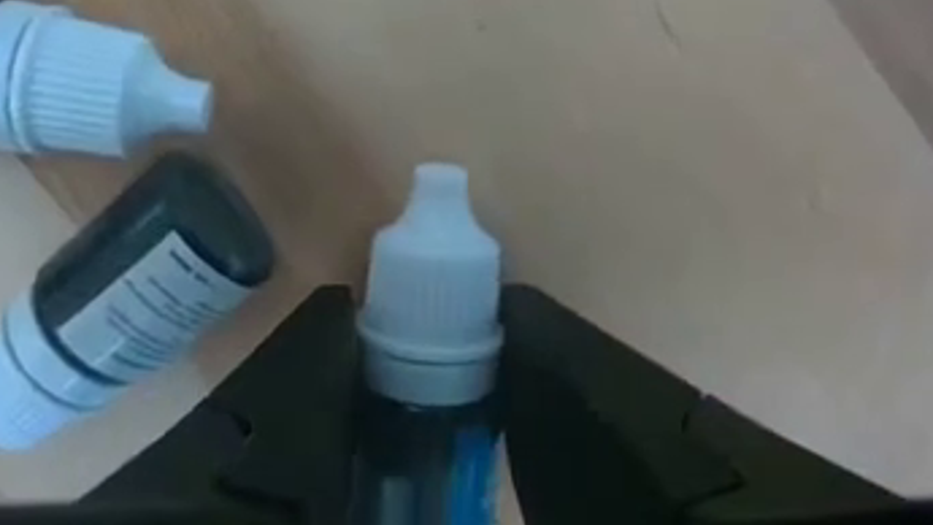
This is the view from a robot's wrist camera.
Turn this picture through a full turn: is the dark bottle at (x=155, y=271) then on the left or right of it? Left.
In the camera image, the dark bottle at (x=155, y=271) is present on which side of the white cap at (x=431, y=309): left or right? Left.
